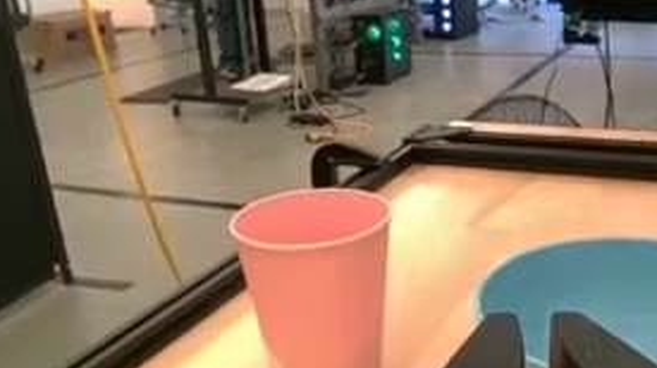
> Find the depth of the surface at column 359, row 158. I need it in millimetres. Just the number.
844
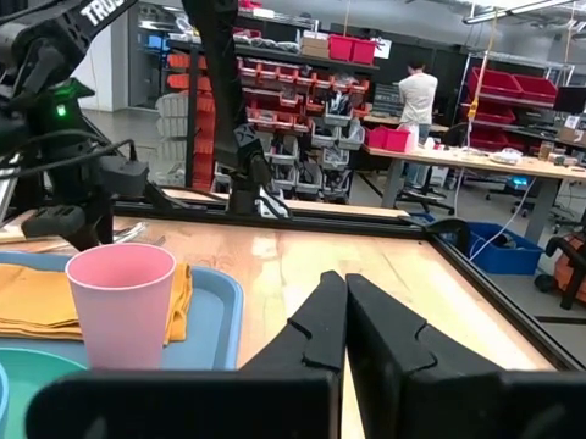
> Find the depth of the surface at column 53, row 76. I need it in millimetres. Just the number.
406
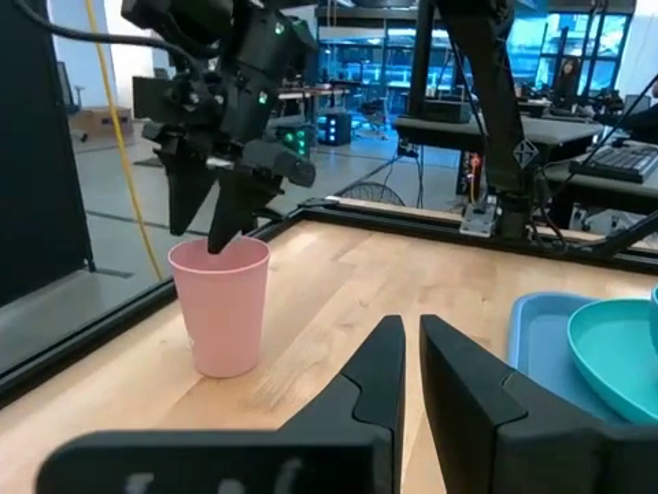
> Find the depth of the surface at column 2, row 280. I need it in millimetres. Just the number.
2463
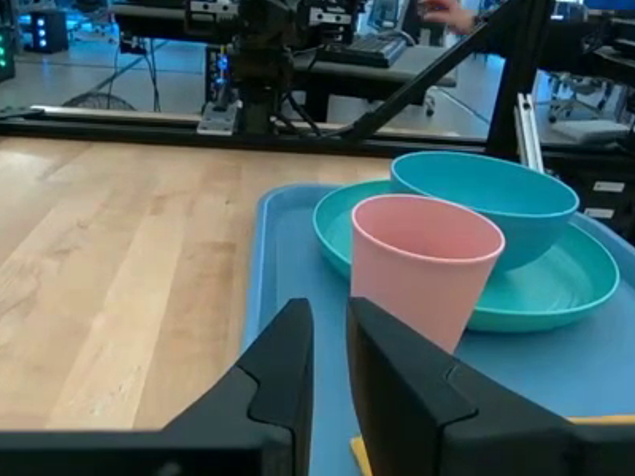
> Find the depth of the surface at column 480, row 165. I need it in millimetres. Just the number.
523
